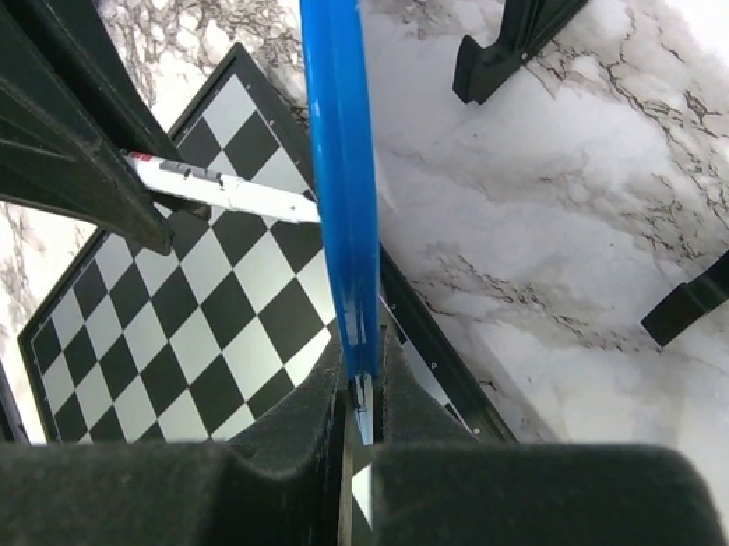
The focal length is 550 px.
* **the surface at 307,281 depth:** 30.3 centimetres
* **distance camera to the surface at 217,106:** 36.3 centimetres
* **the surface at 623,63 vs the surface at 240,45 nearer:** the surface at 623,63
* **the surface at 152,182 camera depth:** 16.5 centimetres
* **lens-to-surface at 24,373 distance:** 50.0 centimetres
